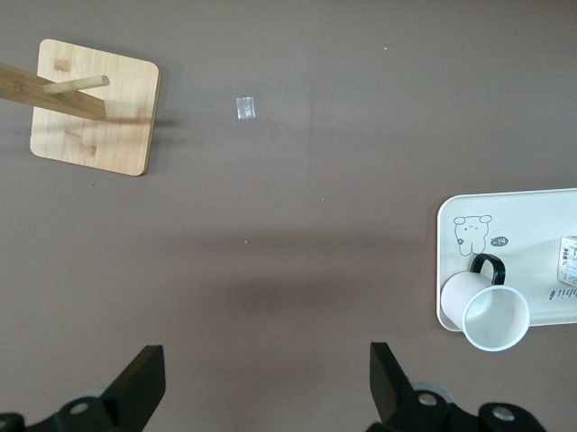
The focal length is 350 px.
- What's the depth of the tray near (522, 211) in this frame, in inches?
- 21.0 inches.
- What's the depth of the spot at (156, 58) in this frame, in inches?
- 19.0 inches.
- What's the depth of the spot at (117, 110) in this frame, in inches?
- 19.0 inches.
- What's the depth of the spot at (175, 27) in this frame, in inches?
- 18.8 inches.
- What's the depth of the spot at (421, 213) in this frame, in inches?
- 20.9 inches.
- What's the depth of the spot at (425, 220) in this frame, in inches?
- 20.9 inches.
